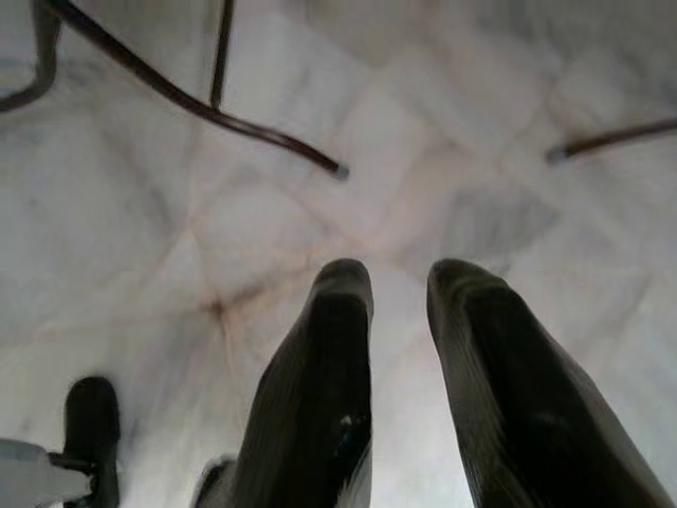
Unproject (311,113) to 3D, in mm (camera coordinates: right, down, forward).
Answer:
(-54, -254, 793)

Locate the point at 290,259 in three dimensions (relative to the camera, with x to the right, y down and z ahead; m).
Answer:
(-0.082, 0.016, 0.696)

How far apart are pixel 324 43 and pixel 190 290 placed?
1.804 feet

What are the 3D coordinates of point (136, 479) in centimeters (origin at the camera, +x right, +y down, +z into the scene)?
(-29.3, 33.0, 61.0)

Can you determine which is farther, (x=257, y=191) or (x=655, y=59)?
(x=655, y=59)

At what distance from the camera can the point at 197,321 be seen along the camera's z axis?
2.185ft

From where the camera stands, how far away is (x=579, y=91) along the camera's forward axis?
0.858 meters

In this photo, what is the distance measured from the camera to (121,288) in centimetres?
67.4

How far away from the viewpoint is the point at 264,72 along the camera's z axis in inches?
32.29

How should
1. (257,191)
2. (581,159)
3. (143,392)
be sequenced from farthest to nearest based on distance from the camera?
1. (581,159)
2. (257,191)
3. (143,392)

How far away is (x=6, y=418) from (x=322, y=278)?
765mm

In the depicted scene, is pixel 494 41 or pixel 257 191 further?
pixel 494 41

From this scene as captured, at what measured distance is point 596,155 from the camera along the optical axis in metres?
0.832

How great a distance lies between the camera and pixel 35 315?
0.659 m

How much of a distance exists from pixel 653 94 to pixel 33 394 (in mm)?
1236

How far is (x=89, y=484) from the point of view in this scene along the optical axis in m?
0.492

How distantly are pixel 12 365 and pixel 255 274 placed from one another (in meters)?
0.387

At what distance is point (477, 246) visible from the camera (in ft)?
2.374

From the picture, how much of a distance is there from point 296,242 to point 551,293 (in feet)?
1.418

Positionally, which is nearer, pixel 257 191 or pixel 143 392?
pixel 143 392

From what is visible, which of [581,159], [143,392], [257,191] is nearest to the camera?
[143,392]

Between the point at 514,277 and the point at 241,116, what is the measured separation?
55.5cm

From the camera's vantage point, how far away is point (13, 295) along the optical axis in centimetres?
66.6
